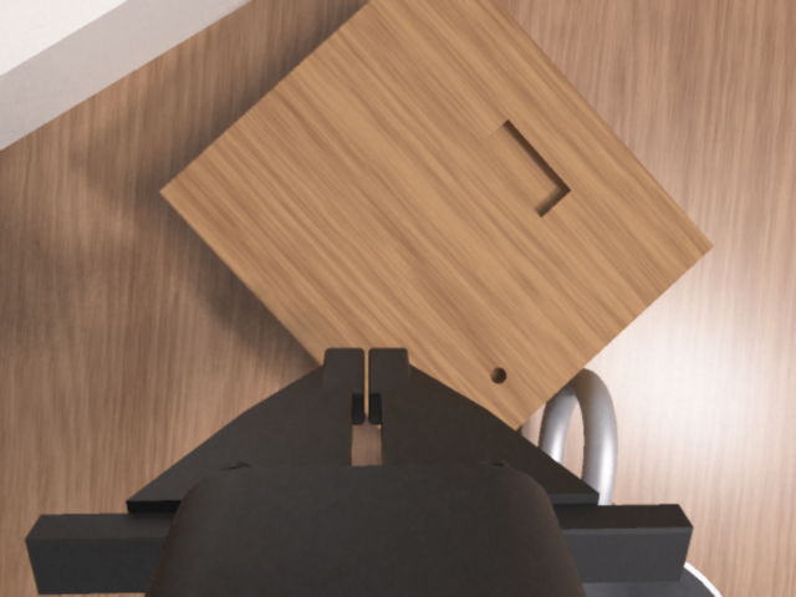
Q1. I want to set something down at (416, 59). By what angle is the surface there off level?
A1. 0 deg

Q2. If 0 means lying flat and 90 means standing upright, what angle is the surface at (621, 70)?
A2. 0 deg

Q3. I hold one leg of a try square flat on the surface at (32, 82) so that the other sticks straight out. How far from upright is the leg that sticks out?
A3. 90 deg

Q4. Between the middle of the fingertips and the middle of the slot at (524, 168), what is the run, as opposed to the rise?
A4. 7 cm

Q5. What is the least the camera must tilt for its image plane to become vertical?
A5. 87 deg

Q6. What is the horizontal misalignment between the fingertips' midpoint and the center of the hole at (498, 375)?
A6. 4 cm

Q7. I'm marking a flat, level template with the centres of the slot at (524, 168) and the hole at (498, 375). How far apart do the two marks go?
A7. 6 cm

